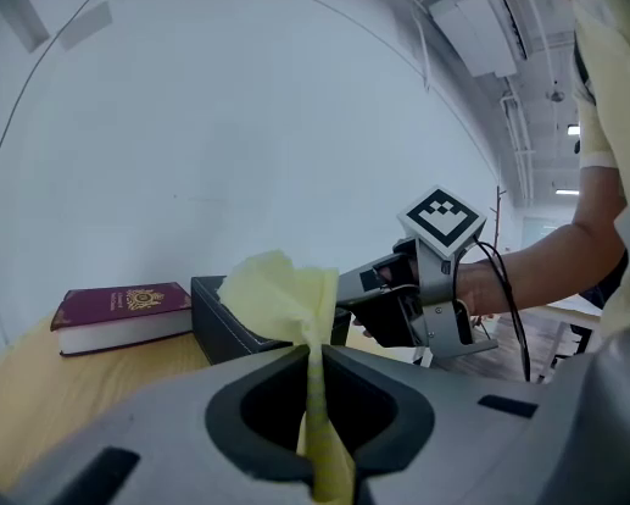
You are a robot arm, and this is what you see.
Depth-wise, how much farther is pixel (x=333, y=236) than the box at (x=222, y=323), in cm?
Answer:
48.2 centimeters
Pixel (x=344, y=217) vs pixel (x=167, y=133), which is nearer the lens?
Answer:
pixel (x=167, y=133)
Calculate the distance from pixel (x=324, y=382) to the box at (x=222, y=323). (in cm)
Answer:
13.2 centimeters
